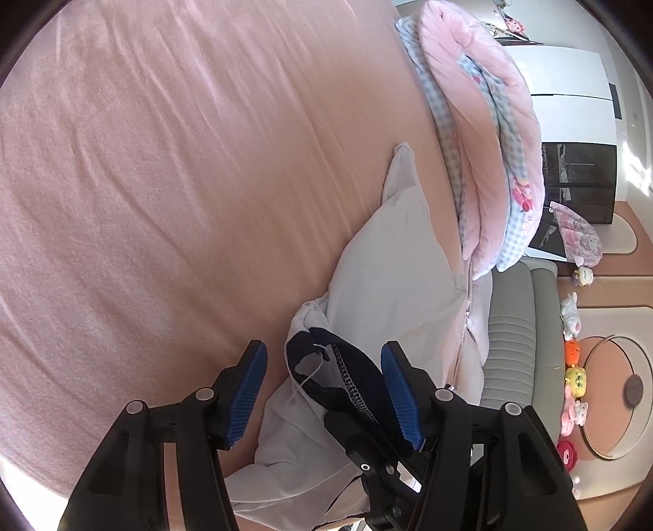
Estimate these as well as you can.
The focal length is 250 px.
Compute the norm of the vector from the folded quilt at pixel (482, 134) to the pink bed at pixel (163, 184). Roughly is fine. 28 inches
Compute the norm of the vector from the surface at (240, 378) to the surface at (360, 129). Roughly is fine. 10 inches
Compute the norm of the vector from the surface at (359, 315) to the surface at (313, 404). Roughly is fine. 3 inches
Compute the norm of the vector from the surface at (421, 355) to the surface at (187, 214). Roughly is fine. 12 inches
camera to the surface at (421, 355) distance pls
Roughly is fine. 12 inches
what is distance of the pink bed at pixel (163, 184) to the camera
Roughly is fine. 4 inches
which of the surface at (360, 129) and the folded quilt at pixel (482, 134) does the camera see from farther away The folded quilt at pixel (482, 134)
please estimate depth for the surface at (288, 281)
Roughly is fine. 6 inches
